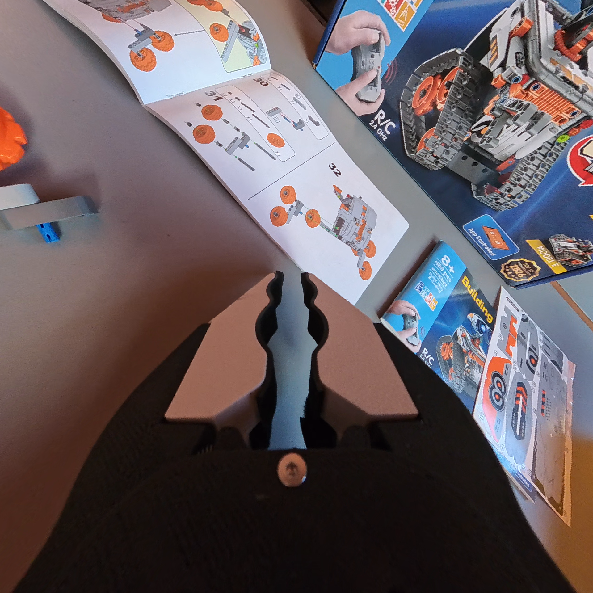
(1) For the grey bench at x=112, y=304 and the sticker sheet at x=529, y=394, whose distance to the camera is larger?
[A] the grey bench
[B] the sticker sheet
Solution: B
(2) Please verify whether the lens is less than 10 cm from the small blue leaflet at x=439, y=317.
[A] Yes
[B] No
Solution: B
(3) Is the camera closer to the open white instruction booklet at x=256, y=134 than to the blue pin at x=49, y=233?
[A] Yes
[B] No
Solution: B
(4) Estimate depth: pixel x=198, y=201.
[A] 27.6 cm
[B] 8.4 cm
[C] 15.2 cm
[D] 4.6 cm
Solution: C
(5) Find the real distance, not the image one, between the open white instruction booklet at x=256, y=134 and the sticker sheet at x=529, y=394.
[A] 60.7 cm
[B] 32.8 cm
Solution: B
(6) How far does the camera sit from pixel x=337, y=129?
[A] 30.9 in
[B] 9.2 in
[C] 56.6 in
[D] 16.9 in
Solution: B
